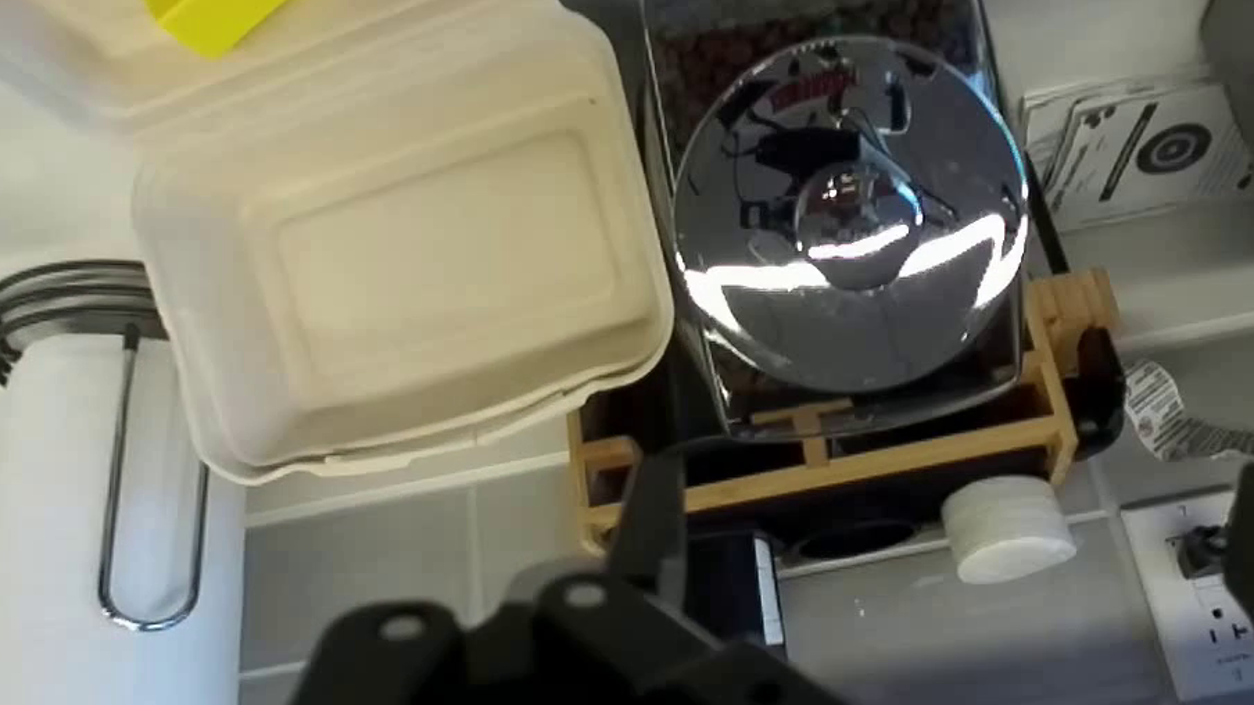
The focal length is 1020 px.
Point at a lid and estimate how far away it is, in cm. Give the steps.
Pixel: (851, 219)
Edge pixels: (852, 35), (852, 394)
Apparent span = 394 − 35 = 359 px
Real span ≈ 12.8 cm
Distance from the camera = focal length × real span ÷ apparent span = 1020 × 12.8 ÷ 359 = 36.4 cm
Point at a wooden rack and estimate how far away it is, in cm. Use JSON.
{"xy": [838, 475], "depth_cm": 50.9}
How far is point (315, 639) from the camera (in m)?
0.671
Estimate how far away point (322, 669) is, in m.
0.100
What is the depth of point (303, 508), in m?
0.704
